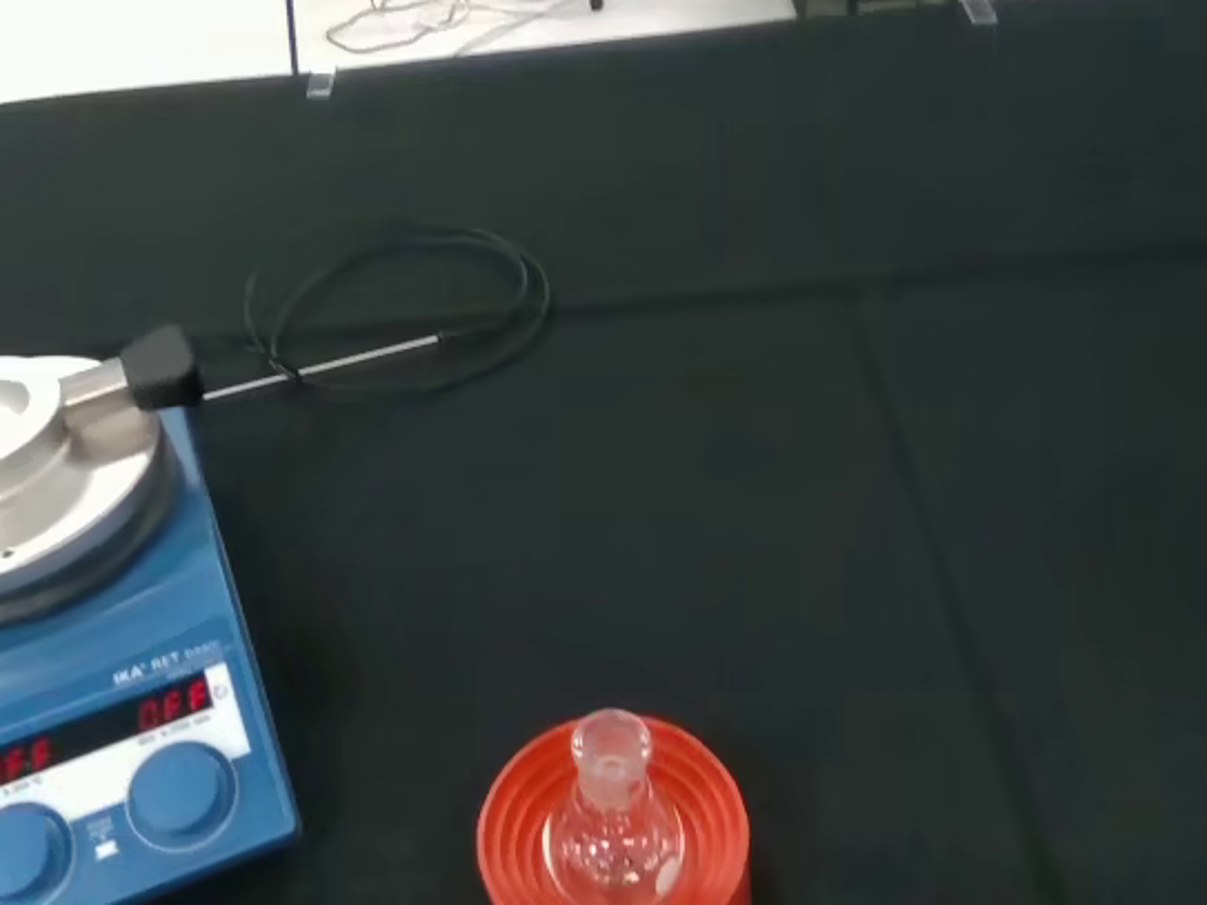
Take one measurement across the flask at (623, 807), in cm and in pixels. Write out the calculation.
Actual span ~ 4.0 cm
Endpoints: (561, 807), (674, 807)
Span in the image = 674 - 561 = 113 px
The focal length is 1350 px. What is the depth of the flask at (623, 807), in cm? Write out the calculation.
Distance from the camera = focal length * actual span / span in the image = 1350 * 4.0 / 113 = 47.8 cm
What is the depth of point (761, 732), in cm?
55.7
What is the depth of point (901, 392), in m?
0.705
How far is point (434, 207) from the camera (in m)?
0.880
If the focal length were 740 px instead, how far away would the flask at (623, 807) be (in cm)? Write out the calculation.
Distance from the camera = focal length * actual span / span in the image = 740 * 4.0 / 113 = 26.2 cm
